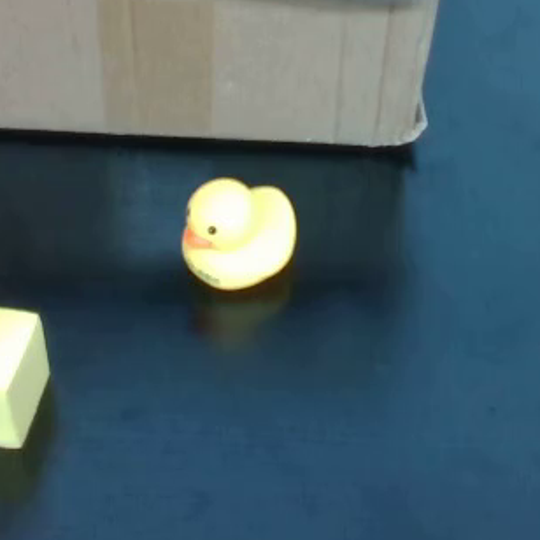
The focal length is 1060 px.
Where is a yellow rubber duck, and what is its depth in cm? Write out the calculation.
Pixel: (239, 235)
Edge pixels: (184, 234), (295, 234)
Size in pixels = 295 − 184 = 111 px
Actual size ≈ 4.8 cm
Distance = focal length × actual size / size in pixels = 1060 × 4.8 / 111 = 45.8 cm
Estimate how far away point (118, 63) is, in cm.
48.5
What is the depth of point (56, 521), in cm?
36.3
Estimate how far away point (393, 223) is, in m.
0.482
